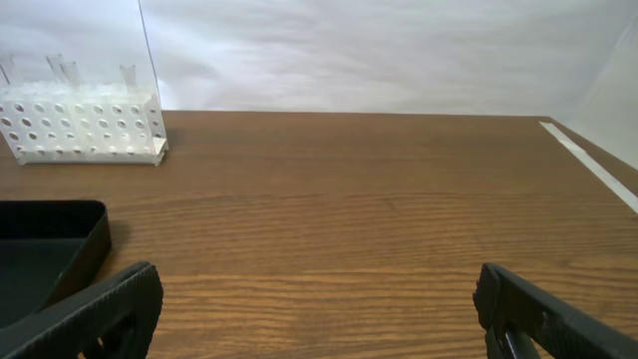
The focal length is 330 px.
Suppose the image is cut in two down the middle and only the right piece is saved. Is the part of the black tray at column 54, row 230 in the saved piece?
no
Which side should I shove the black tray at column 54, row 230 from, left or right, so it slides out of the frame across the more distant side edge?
left
